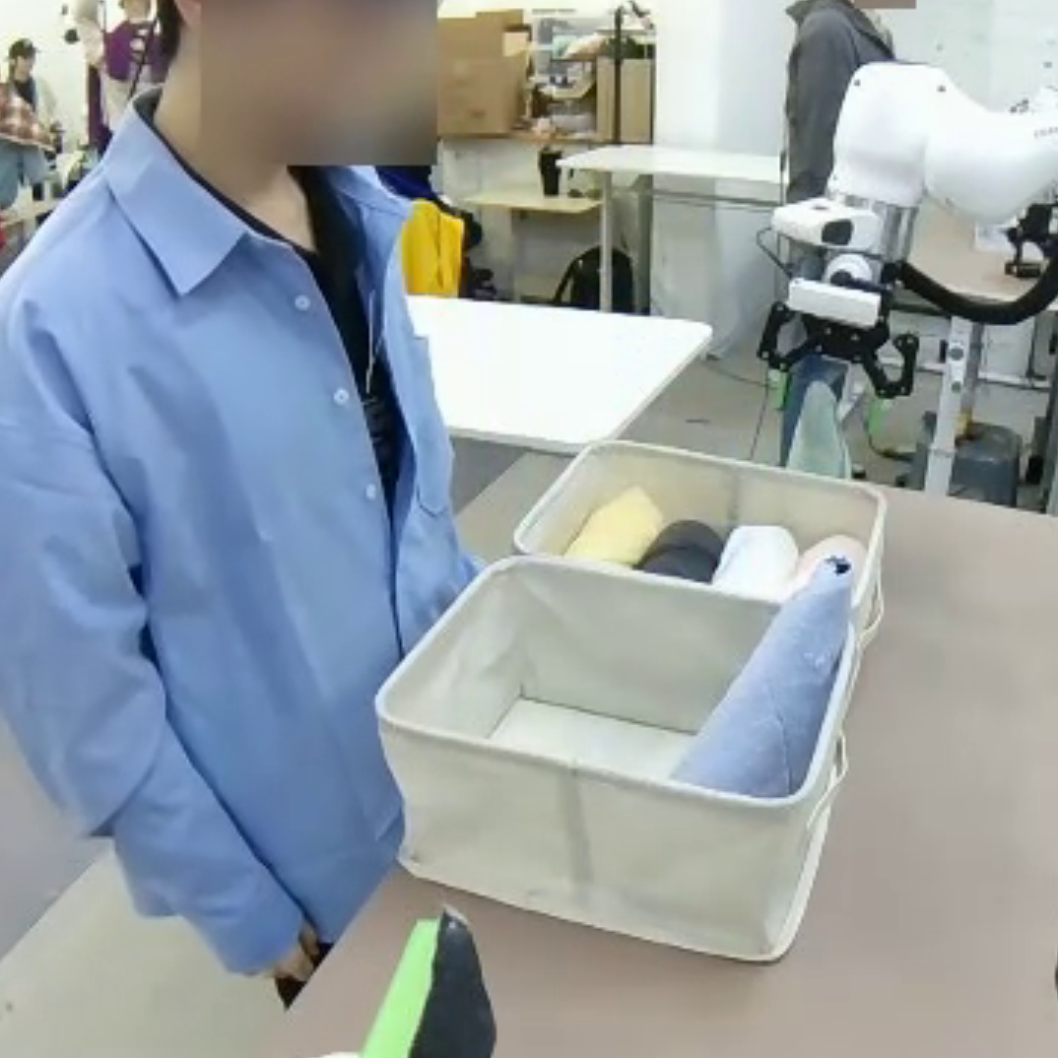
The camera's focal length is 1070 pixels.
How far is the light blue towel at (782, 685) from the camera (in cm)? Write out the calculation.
Actual size ≈ 6.1 cm
Opposite edges: (747, 663), (825, 712)
Apparent size = √((825 - 747)² + (712 - 663)²) = 92 px
Distance from the camera = focal length × actual size / apparent size = 1070 × 6.1 / 92 = 70.9 cm
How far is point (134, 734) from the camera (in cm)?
64.7
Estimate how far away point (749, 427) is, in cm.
383.1
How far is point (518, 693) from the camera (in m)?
0.883
